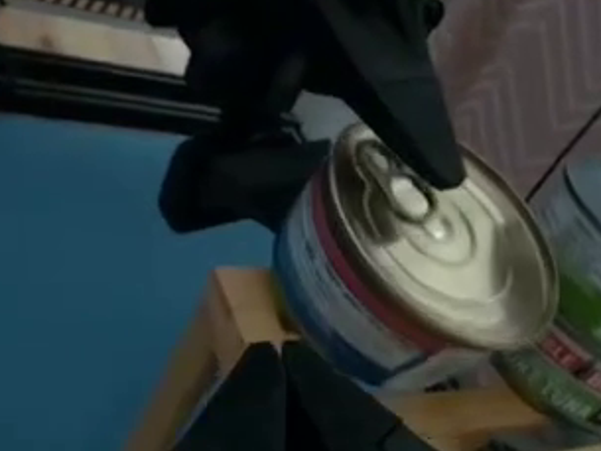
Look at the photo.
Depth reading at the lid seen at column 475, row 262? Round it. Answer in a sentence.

From where the picture was taken, the lid seen at column 475, row 262 is about 0.20 metres away.

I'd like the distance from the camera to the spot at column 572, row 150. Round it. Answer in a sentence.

The spot at column 572, row 150 appears at a camera distance of 1.57 metres.

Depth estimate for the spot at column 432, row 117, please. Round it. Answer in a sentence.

From the lens, the spot at column 432, row 117 is about 0.20 metres away.

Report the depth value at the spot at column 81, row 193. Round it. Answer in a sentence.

The spot at column 81, row 193 lies at roughly 0.46 metres from the camera.

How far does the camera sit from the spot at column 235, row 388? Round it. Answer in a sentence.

The range from the camera to the spot at column 235, row 388 is 0.08 metres.

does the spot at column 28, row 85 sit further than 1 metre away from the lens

no

